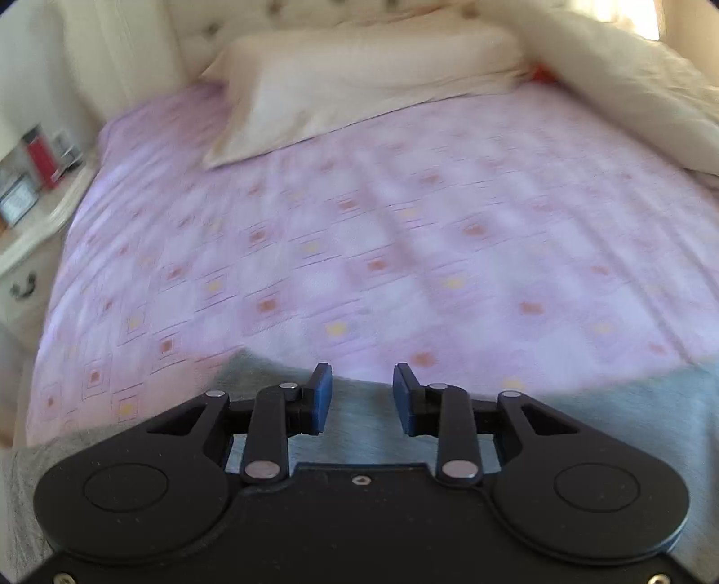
### Where along the depth axis is the spot at (532, 280), counting from the camera?
(A) 44.2 centimetres
(B) 85.2 centimetres
(C) 164.0 centimetres
(D) 23.0 centimetres
D

### Where along the depth axis is the pillow @ (359, 81), counting from the camera?
(A) 98.6 centimetres
(B) 21.2 centimetres
(C) 45.7 centimetres
C

### Where along the depth axis is the pink sheet @ (382, 232), counting from the camera?
(A) 27.6 centimetres
(B) 60.1 centimetres
A

### Where along the depth axis is the spot at (361, 296), counting from the camera?
(A) 11.0 centimetres
(B) 23.7 centimetres
B

